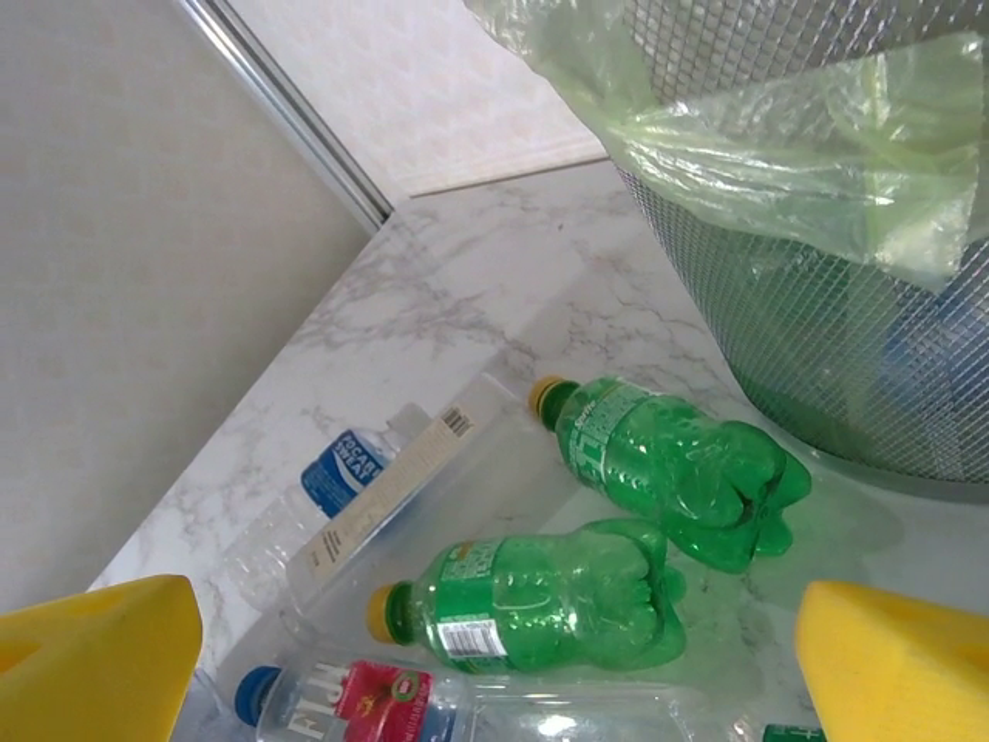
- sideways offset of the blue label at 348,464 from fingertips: 4 inches to the left.
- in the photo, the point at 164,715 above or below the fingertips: Below.
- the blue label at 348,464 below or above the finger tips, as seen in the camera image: Above.
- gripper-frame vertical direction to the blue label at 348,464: Down.
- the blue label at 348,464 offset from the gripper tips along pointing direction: 10 inches.
